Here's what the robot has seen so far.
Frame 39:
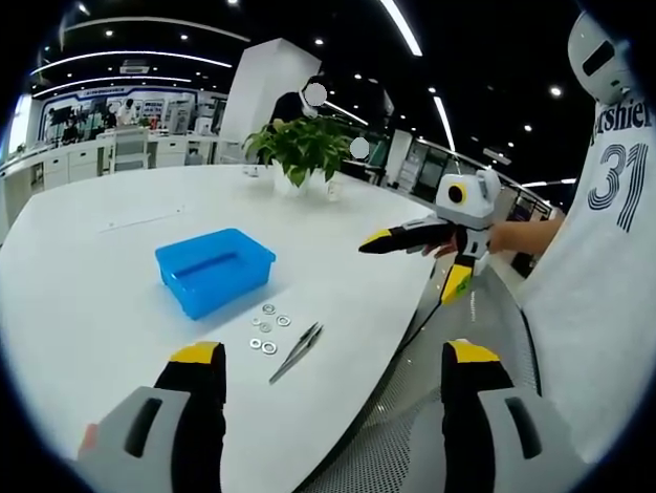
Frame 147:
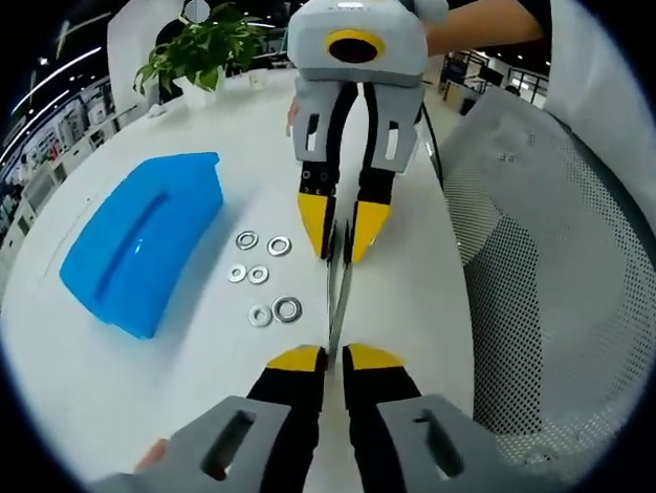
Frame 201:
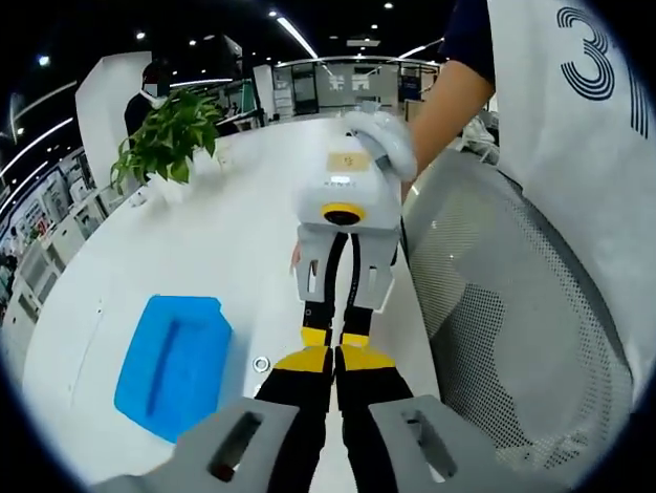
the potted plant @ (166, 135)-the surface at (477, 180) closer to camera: the surface at (477, 180)
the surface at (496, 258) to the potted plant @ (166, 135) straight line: 705 mm
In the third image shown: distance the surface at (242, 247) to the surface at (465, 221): 353 mm
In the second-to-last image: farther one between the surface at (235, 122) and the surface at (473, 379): the surface at (235, 122)
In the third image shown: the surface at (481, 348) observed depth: 177 mm
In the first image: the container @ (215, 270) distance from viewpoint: 342 mm
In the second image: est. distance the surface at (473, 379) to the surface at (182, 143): 515 mm
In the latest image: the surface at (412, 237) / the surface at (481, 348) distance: 210 mm
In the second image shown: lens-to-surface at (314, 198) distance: 140 mm
